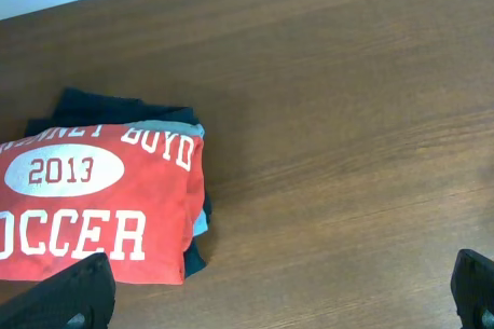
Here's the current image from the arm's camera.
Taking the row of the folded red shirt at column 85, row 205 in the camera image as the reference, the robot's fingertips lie below it.
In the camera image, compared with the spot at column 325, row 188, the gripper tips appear lower.
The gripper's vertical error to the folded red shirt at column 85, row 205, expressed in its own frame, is 153 millimeters down.
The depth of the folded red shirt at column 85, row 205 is 380 millimeters.
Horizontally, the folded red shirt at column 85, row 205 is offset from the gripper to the left.
